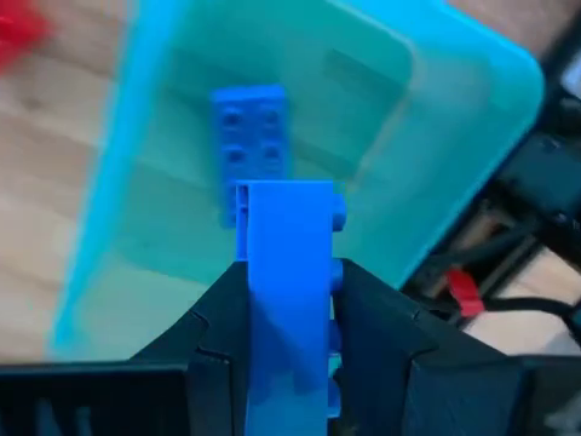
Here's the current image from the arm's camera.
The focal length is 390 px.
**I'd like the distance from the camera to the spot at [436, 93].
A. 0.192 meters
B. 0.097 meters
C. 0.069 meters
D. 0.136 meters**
A.

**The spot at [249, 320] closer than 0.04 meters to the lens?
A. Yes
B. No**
B.

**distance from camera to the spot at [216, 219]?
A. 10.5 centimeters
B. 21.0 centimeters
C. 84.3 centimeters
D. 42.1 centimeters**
B.

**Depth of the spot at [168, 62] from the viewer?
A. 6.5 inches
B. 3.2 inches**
A.

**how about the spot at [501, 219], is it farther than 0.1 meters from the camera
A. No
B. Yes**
B.

